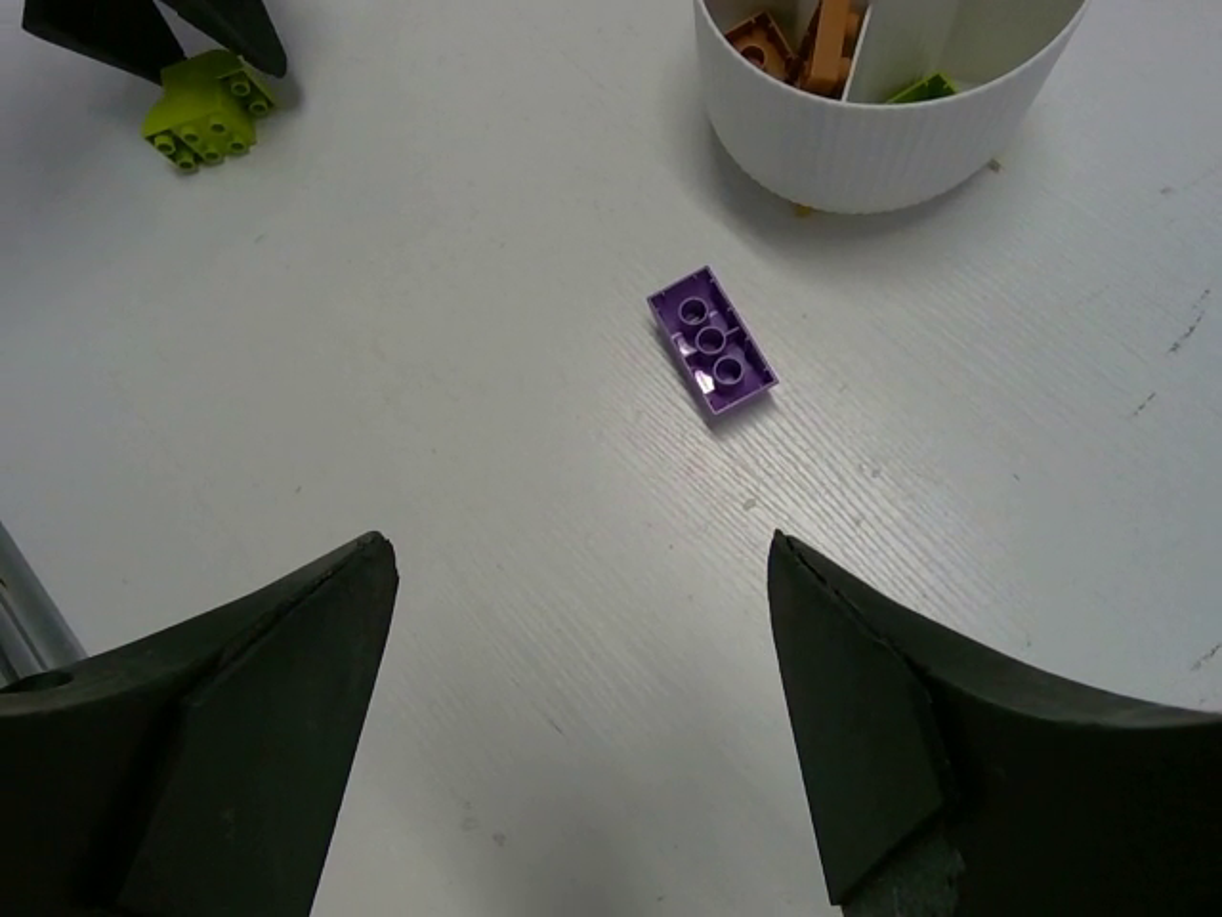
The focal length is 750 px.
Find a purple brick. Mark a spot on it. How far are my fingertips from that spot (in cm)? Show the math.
Where the fingertips would meet: at (579, 553), depth ~ 14.9 cm
Purple brick: at (715, 352), depth ~ 33.0 cm
Ahead = object depth - fingertip depth = 33.0 - 14.9 = 18.1 cm
Right of the fingertips ~ 5.2 cm
Down from the fingertips ~ -6.8 cm
Total distance = sqrt(ahead**2 + right**2 + down**2) = sqrt(18.1**2 + 5.2**2 + (-6.8)**2) = 20.0 cm
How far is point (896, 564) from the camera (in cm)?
31.9
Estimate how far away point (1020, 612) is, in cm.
30.7
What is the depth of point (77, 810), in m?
0.062
